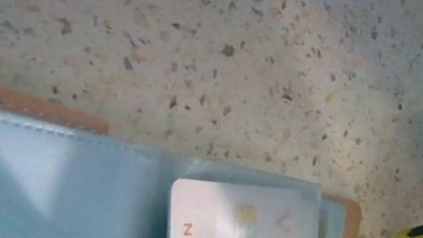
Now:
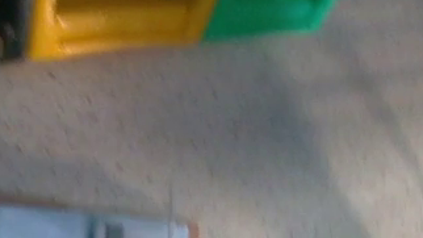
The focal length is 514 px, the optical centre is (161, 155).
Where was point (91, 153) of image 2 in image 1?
[167, 0]
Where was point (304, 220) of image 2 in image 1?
out of view
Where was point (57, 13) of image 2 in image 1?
out of view
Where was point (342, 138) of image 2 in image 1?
out of view
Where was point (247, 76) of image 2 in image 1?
out of view
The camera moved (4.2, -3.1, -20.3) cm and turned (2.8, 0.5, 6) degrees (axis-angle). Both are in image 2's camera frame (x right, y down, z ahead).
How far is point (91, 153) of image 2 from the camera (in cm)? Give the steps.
In image 1: (167, 0)
Lens distortion: small
Without the rotation = (167, 0) rotated by (-2.8, -0.5, -6) degrees = (148, 27)
Parallax in y = 27 - 153 = -126 px
Pixels from centre = 27 - 155 = -128 px
Depth = (focal length · move down - pixels from centre · move ahead) / parallax = (514 · (-3.1) - (-128) · (-20.3)) / (-126) = (-1593.4 - 2598.4) / (-126) = -4191.8 / (-126) = 33.3 cm
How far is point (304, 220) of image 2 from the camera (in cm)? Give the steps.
In image 1: out of view, so can't triangulate
Estimated depth ≈ 42.7 cm
